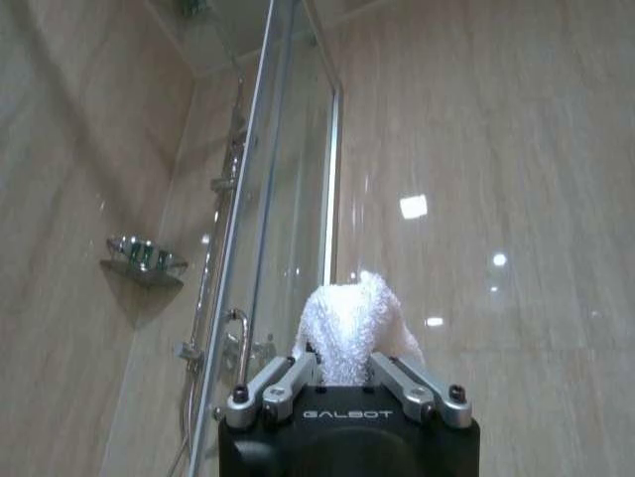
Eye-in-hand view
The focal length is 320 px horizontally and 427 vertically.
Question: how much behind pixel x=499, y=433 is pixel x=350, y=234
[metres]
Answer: 0.350 m.

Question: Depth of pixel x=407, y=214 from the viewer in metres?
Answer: 1.072 m.

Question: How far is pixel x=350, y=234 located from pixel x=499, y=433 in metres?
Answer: 0.608 m.

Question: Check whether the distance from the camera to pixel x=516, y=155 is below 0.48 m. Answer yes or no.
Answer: No.

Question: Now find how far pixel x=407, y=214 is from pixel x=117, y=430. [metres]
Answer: 1.217 m.

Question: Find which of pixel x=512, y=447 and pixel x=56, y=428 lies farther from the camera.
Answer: Pixel x=56, y=428.

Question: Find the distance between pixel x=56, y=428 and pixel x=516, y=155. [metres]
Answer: 1.634 m.

